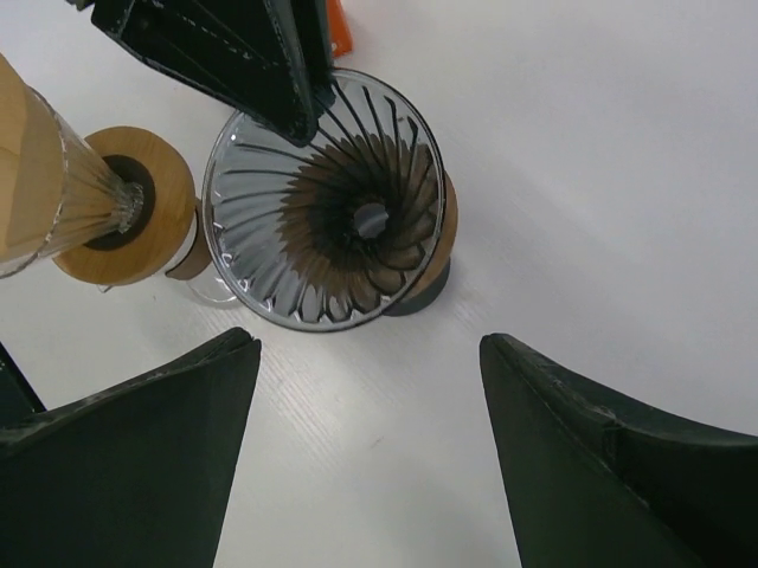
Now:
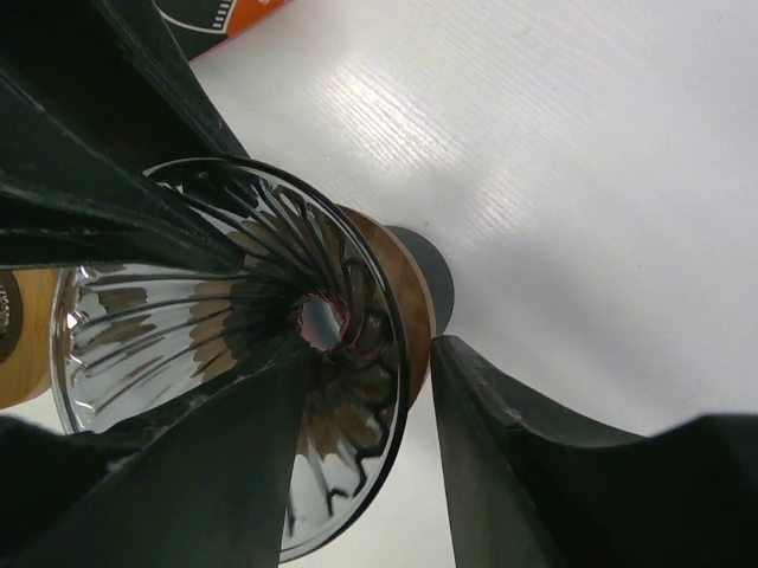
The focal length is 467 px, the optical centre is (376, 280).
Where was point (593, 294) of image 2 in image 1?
[567, 272]
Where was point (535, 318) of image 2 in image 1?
[523, 290]
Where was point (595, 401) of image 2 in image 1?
[570, 357]
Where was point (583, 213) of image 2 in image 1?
[559, 212]
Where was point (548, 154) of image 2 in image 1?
[534, 170]
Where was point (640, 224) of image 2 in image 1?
[600, 222]
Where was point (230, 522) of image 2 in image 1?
on the gripper
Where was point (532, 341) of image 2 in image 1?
[520, 308]
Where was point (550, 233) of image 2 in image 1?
[534, 226]
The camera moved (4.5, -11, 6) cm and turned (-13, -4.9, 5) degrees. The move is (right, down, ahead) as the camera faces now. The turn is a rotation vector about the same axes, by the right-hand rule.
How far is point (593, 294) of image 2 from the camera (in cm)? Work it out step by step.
Same point in image 1: (567, 272)
Lens distortion: small
Without the rotation = (567, 272) rotated by (13, 4.9, -5) degrees = (617, 141)
Shift in y = 141 - 294 = -153 px
Pixels from centre = 141 - 280 = -139 px
Depth = (focal length · move down - pixels from centre · move ahead) / shift = (467 · (-11) - (-139) · 6) / (-153) = (-5137 - (-834)) / (-153) = -4303 / (-153) = 28.1 cm
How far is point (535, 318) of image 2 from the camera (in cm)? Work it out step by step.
Same point in image 1: (523, 290)
Lens distortion: small
Without the rotation = (523, 290) rotated by (13, 4.9, -5) degrees = (568, 166)
Shift in y = 166 - 318 = -152 px
Pixels from centre = 166 - 280 = -114 px
Depth = (focal length · move down - pixels from centre · move ahead) / shift = (467 · (-11) - (-114) · 6) / (-152) = (-5137 - (-684)) / (-152) = -4453 / (-152) = 29.3 cm
